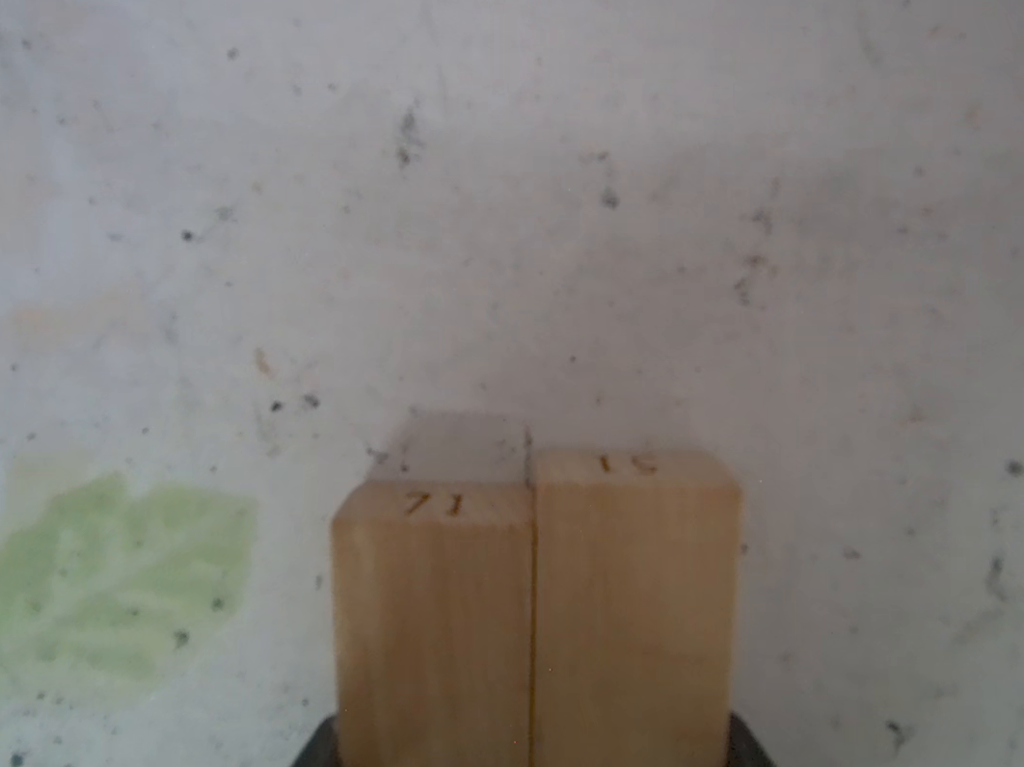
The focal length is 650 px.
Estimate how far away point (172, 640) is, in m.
0.10
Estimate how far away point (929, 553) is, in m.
0.09
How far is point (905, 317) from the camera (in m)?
0.09
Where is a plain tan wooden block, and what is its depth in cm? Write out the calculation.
Pixel: (430, 547)
Endpoints: (338, 704), (528, 704)
Span in the image = 528 - 338 = 190 px
Physical span ~ 2.3 cm
Distance = focal length * physical span / span in the image = 650 * 2.3 / 190 = 7.9 cm
